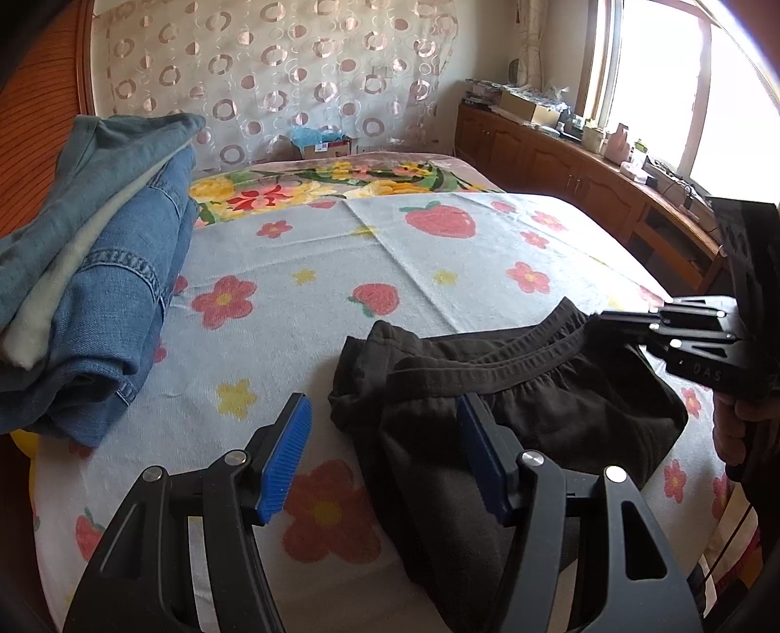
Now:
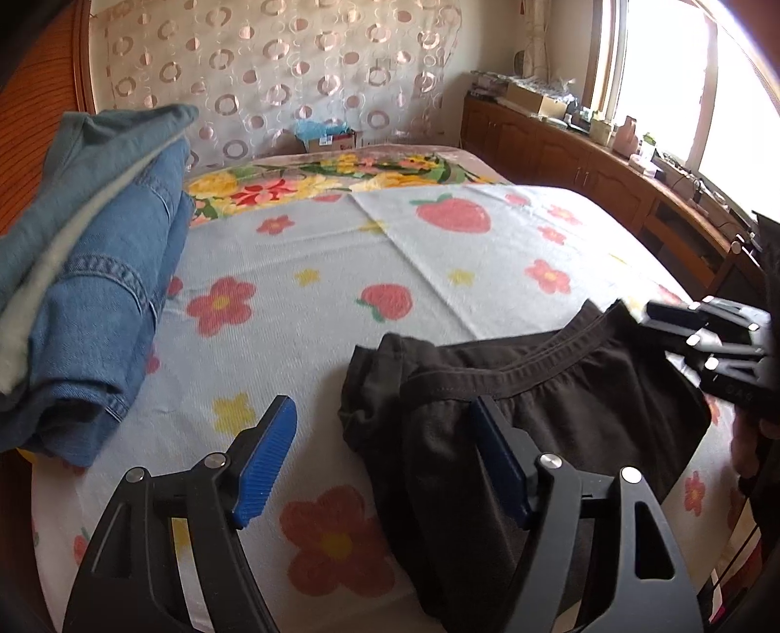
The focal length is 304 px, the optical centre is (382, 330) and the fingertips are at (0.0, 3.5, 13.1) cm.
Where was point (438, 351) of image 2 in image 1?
[421, 343]
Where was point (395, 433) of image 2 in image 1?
[380, 411]
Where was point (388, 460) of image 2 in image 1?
[374, 435]
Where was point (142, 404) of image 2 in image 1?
[149, 390]
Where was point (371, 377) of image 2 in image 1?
[359, 362]
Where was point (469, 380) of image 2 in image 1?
[454, 375]
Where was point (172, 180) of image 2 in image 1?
[181, 184]
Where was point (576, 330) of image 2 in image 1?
[552, 325]
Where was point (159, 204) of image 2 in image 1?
[170, 206]
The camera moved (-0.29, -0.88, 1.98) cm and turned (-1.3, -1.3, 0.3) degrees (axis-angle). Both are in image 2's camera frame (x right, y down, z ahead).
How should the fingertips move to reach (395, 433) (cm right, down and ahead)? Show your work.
In image 1: (380, 411)
Lens distortion: too large to triangulate
Depth by eye ≈ 13.1 cm
Right of the camera ≈ 0.6 cm
Down from the camera ≈ 4.6 cm
From the fingertips = (right, down, depth) - fingertips = (0.6, 4.6, 13.1) - (0.0, 3.5, 13.1) = (0.6, 1.1, 0.0) cm
Between the fingers? maybe
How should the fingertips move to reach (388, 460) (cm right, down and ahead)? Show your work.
In image 1: (374, 435)
Lens distortion: too large to triangulate
Depth by eye ≈ 12.7 cm
Right of the camera ≈ 0.3 cm
Down from the camera ≈ 5.8 cm
From the fingertips = (right, down, depth) - fingertips = (0.3, 5.8, 12.7) - (0.0, 3.5, 13.1) = (0.3, 2.3, -0.4) cm
Between the fingers? no
